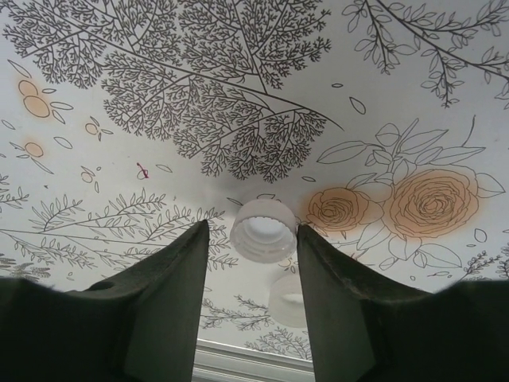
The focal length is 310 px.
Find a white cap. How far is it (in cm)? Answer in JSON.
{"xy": [264, 231], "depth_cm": 14.9}
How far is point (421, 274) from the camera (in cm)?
16.4
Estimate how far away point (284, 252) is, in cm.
15.0
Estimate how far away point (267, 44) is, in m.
0.110
